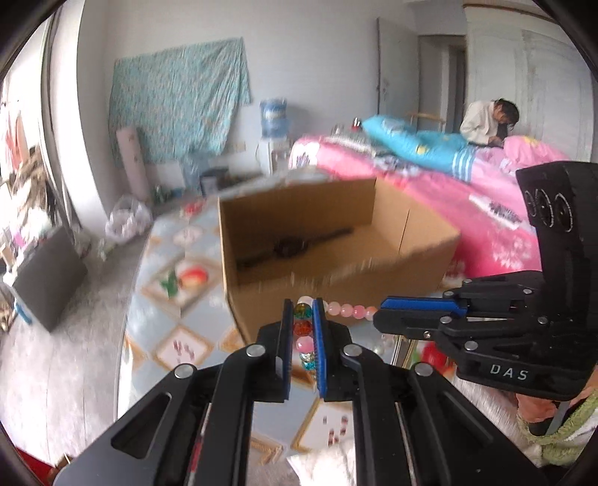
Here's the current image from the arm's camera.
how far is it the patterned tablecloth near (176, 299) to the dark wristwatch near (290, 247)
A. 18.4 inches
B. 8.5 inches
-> B
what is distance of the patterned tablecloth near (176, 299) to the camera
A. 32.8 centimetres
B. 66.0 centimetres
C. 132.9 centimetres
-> A
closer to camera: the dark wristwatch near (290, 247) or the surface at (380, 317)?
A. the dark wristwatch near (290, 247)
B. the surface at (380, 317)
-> B
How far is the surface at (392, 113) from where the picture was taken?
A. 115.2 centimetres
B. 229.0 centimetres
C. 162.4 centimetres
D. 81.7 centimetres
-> B
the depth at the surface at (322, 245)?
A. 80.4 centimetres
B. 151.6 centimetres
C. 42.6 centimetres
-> C
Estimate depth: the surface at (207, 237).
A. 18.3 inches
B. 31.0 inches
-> A
